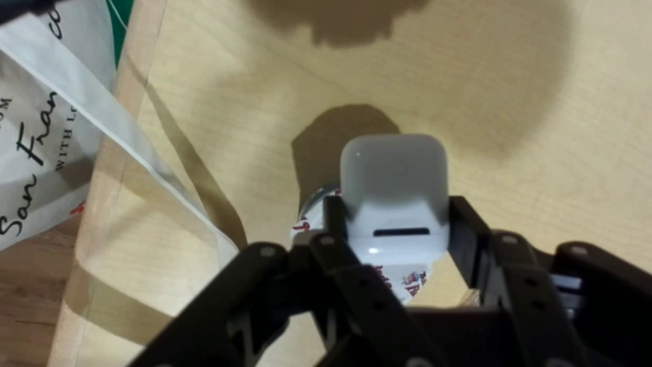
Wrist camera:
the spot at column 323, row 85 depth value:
328mm
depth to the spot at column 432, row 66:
342mm
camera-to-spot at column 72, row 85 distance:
240mm
